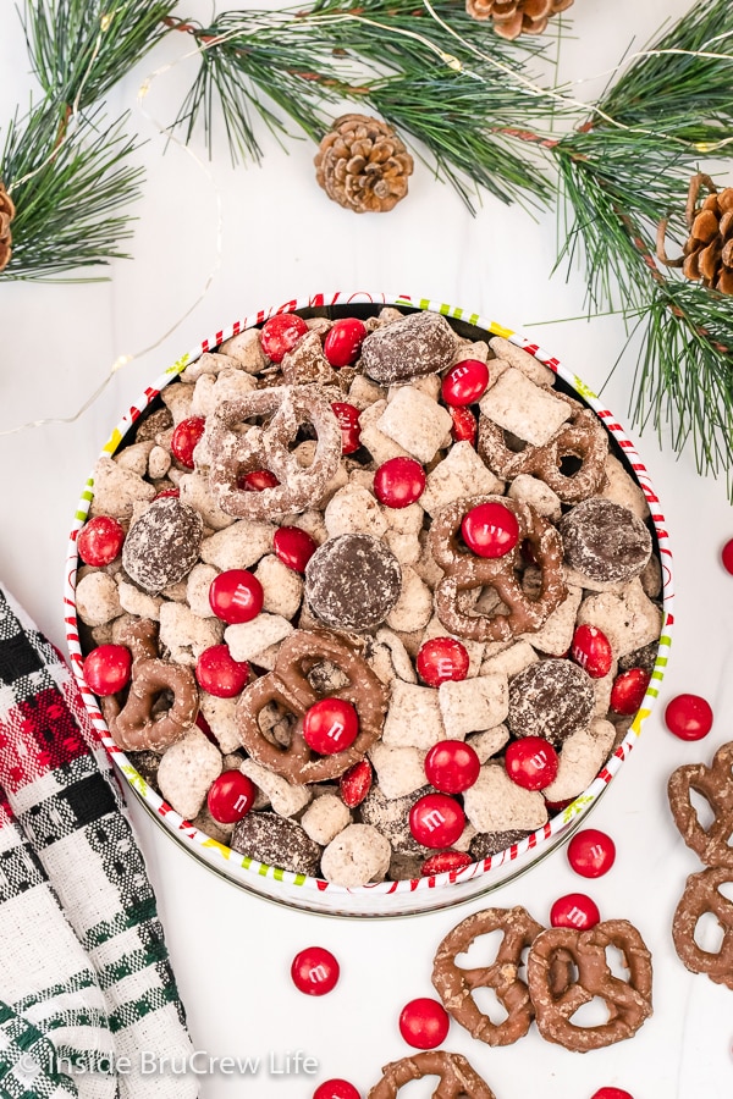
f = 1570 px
<question>How far away does the chocolate covered cookie ball at x=353, y=581 sit from the point where this was shot?</question>
<answer>0.410 meters, roughly.</answer>
<question>Range to the pine cone at x=363, y=165?</question>
<answer>Maybe 0.498 meters.</answer>
<question>What's nearer the camera in this picture, point x=44, y=645 or the powdered sugar covered pretzel at x=303, y=699?</question>
<answer>I'd say the powdered sugar covered pretzel at x=303, y=699.</answer>
<question>Depth to point x=244, y=355, please.</question>
<answer>0.451 meters from the camera.</answer>
<question>Based on this photo, what's the distance between the pine cone at x=363, y=165 and the chocolate covered cookie ball at x=353, y=581?</question>
<answer>About 0.157 meters.</answer>
<question>What's the range from the camera to point x=346, y=694?</question>
<answer>0.419 meters.</answer>
<question>Estimate the distance between the camera and point x=4, y=796.</question>
<answer>0.473 meters.</answer>
